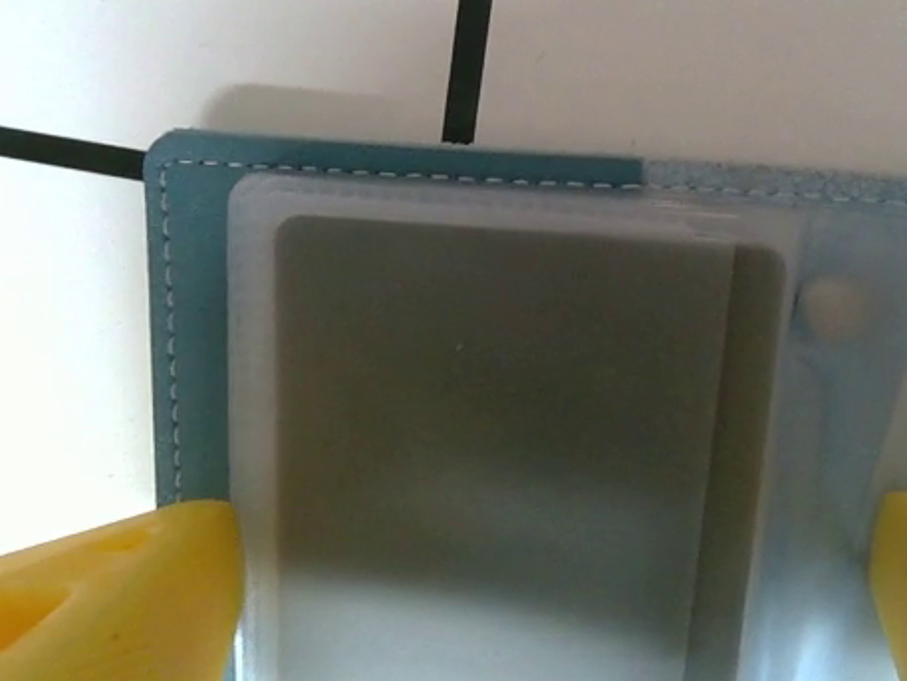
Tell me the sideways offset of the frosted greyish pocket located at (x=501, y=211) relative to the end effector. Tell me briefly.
Best guess: 0.6 centimeters to the left.
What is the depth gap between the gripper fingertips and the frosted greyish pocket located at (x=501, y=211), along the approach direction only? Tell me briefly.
Close to 0.9 centimeters.
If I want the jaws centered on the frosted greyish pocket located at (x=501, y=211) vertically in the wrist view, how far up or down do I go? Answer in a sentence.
The frosted greyish pocket located at (x=501, y=211) is 3.8 centimeters up.
